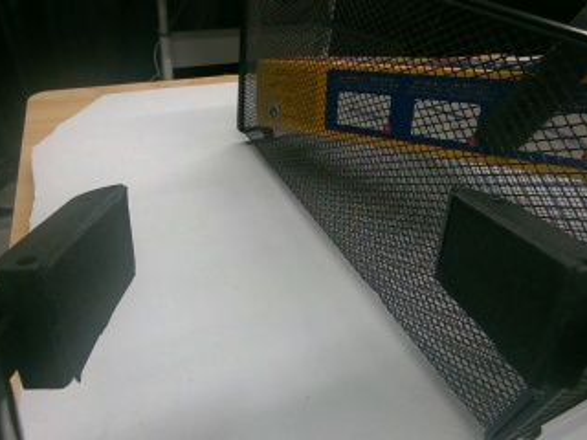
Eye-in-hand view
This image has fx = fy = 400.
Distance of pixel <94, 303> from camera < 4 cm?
no
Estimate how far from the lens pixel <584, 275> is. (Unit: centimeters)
approx. 7.1 cm
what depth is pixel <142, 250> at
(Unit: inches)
approx. 9.9 in
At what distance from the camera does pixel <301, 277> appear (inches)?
approx. 9.8 in
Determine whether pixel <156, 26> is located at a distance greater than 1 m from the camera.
yes
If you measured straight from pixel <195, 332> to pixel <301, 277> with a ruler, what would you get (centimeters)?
approx. 7.4 cm
